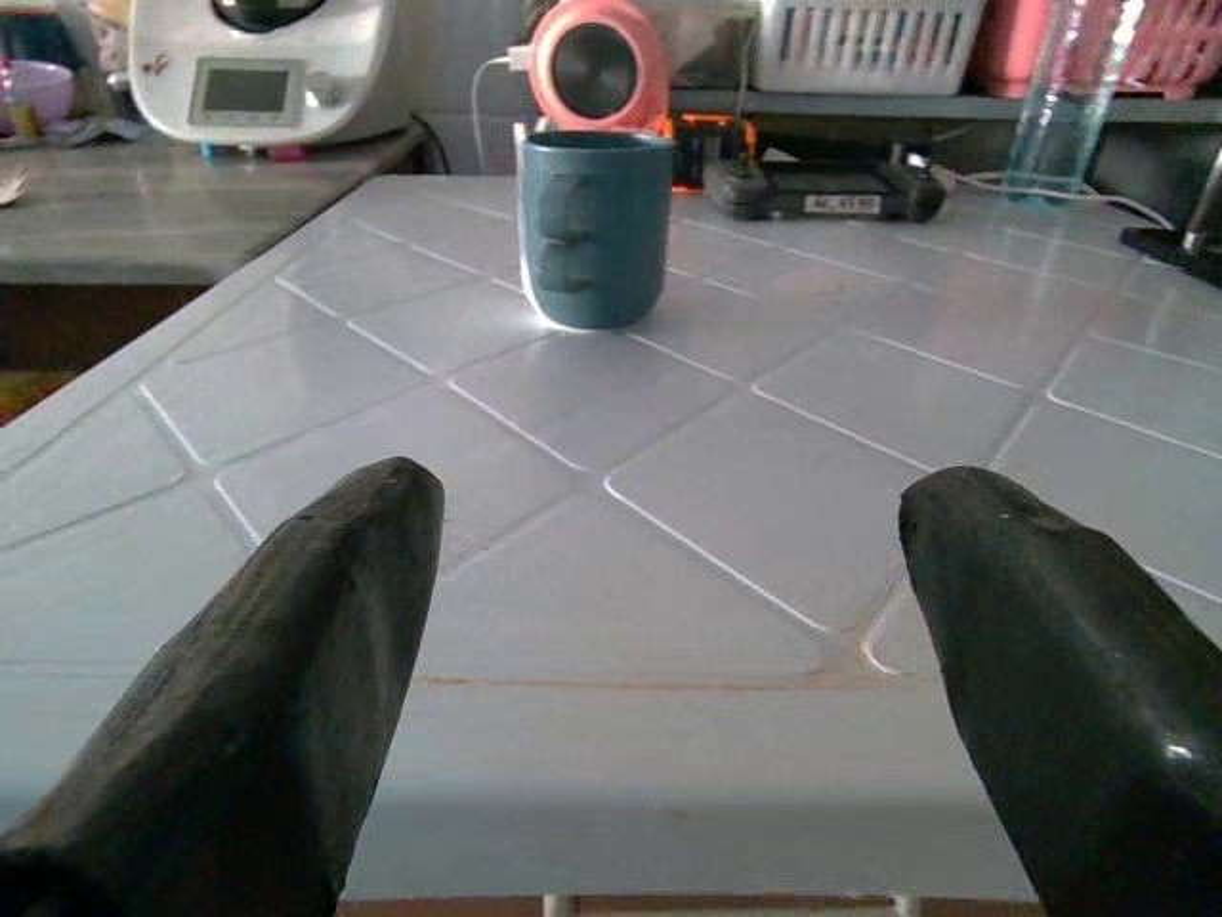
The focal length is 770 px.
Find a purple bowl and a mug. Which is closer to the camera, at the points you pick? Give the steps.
Purple bowl: at (41, 85), depth ≈ 92.8 cm
Mug: at (592, 190), depth ≈ 35.7 cm
Compare the depths: 35.7 < 92.8
Closer to the camera: mug
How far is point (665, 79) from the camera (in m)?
0.739
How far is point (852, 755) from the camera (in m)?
0.171
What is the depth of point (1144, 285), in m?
0.523
